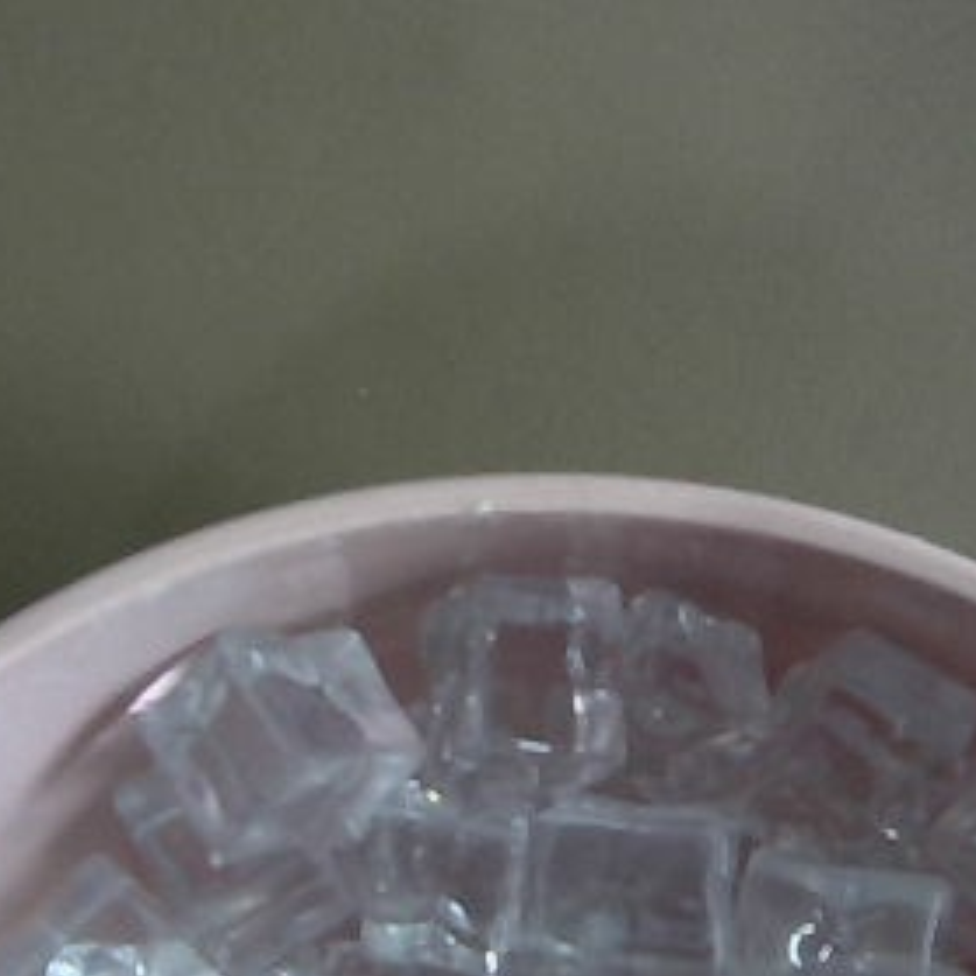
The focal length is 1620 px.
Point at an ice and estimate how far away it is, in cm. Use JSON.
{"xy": [278, 739], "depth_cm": 19.2}
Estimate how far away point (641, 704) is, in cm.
20.1
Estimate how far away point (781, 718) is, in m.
0.202
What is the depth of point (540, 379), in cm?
24.9
